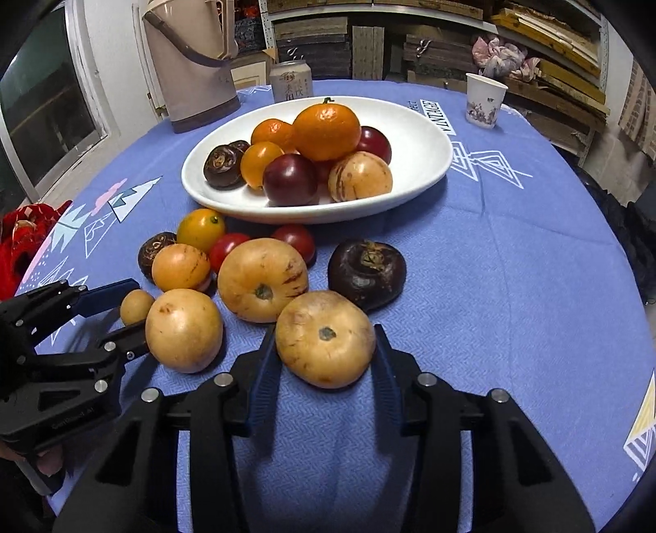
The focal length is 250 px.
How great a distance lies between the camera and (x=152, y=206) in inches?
9.02

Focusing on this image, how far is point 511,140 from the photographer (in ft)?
0.89

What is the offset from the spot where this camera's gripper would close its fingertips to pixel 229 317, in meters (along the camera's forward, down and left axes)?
(0.012, -0.008, 0.058)

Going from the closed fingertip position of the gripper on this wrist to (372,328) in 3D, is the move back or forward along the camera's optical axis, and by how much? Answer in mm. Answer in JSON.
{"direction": "back", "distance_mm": 21}

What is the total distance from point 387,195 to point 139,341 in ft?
0.54

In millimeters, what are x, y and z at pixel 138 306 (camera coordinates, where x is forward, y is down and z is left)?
(125, 22, 116)

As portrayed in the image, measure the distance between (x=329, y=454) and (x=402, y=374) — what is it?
0.06 metres

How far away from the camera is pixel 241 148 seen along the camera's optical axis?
216mm

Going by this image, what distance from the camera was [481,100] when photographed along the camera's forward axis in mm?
265

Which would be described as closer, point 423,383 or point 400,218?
point 423,383

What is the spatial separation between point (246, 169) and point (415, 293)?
15.2 cm

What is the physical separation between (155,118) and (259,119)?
1415 millimetres

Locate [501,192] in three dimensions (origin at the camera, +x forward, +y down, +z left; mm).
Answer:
(192, -75, -172)

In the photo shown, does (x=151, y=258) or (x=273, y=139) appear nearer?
(x=151, y=258)

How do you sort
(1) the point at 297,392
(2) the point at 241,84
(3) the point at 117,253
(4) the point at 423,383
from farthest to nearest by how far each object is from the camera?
(2) the point at 241,84
(3) the point at 117,253
(1) the point at 297,392
(4) the point at 423,383

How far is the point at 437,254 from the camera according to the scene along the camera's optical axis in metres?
0.15

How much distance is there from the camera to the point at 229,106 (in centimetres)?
40.3

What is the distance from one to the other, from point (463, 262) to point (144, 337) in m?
0.20

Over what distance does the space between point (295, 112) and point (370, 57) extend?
3.640 feet

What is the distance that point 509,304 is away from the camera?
0.13 metres

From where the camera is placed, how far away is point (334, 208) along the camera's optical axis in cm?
13.5

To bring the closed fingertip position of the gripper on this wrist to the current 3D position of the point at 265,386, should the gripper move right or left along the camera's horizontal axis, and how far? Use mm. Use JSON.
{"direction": "left", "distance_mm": 23}

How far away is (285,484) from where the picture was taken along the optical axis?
8.4 centimetres

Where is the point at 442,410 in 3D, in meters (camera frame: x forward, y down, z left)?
(0.061, 0.042, -0.035)

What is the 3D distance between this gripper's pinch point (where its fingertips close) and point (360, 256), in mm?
48

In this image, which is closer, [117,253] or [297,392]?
[297,392]

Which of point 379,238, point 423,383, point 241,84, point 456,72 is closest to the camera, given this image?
point 423,383
